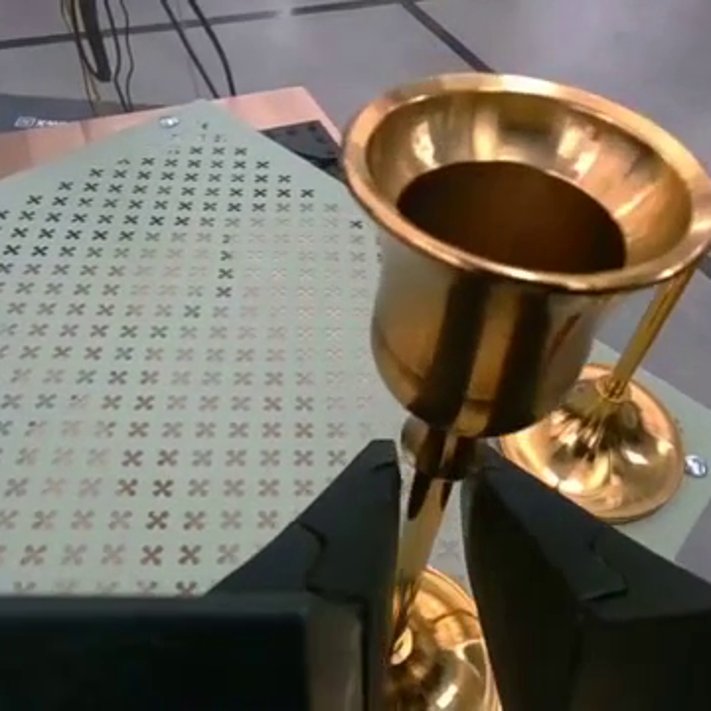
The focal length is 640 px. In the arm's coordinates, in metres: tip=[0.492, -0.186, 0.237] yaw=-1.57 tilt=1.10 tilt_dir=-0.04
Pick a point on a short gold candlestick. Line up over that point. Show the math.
Short gold candlestick: pixel (530, 218)
Going straight down, the gripper lands at: (382, 653)
Gap right in the image ≈ 0.008 m
Gap up in the image ≈ 0.014 m
Image right, in the arm's axes = (cos(yaw), sin(yaw)) = (cos(-1.57), sin(-1.57)) = (0.001, -1.000)
Image up, in the arm's axes = (-sin(yaw), cos(yaw)) = (1.000, 0.001)
Move = gap right * image right + gap up * image up = 0.008 * (0.001, -1.000) + 0.014 * (1.000, 0.001) = (0.014, -0.008) m
Goal = tip + move = (0.492, -0.186) + (0.014, -0.008) = (0.506, -0.194) m
Distance to move = sqrt(0.014^2 + (-0.008)^2) = 0.016 m
Lined up already (within 0.02 m)? 0.016 < 0.02, so yes
